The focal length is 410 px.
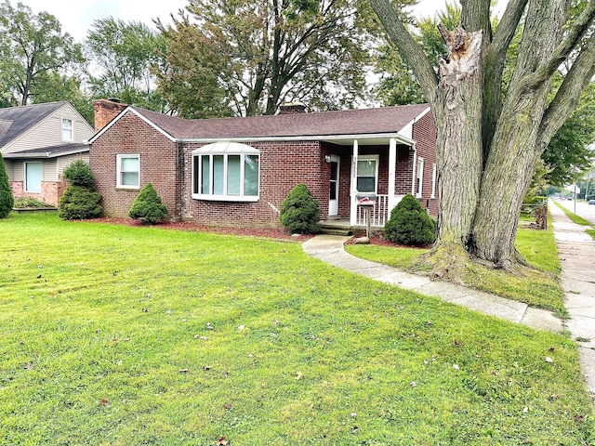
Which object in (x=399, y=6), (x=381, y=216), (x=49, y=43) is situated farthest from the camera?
(x=49, y=43)

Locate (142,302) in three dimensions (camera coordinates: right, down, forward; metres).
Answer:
(-2.00, 1.03, 5.25)

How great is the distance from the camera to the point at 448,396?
3.15 m

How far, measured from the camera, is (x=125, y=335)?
4.11 meters

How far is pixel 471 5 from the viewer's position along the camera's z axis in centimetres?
753

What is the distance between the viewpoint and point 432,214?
1677 cm

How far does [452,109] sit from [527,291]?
131 inches

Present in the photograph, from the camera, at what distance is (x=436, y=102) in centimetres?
766

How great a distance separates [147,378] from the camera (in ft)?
10.8

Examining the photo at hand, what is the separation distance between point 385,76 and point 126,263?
81.5 ft

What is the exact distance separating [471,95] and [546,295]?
3552 millimetres

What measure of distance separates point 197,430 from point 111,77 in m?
47.1

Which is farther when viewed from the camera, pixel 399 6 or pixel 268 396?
pixel 399 6

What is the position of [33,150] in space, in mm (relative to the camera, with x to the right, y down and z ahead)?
(-14546, -3962, 22375)

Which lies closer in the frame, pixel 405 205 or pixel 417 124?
pixel 405 205

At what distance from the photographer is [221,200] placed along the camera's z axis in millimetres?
14234

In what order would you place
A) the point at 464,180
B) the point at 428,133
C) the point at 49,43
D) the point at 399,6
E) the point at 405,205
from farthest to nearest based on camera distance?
the point at 49,43
the point at 399,6
the point at 428,133
the point at 405,205
the point at 464,180

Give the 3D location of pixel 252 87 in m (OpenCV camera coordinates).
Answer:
(-3.14, -9.43, 28.36)

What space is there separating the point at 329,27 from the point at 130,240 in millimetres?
19781

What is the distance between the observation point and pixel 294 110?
58.7 feet

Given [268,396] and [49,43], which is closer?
[268,396]

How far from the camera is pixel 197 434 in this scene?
2.60 metres

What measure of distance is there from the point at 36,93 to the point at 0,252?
4099 cm
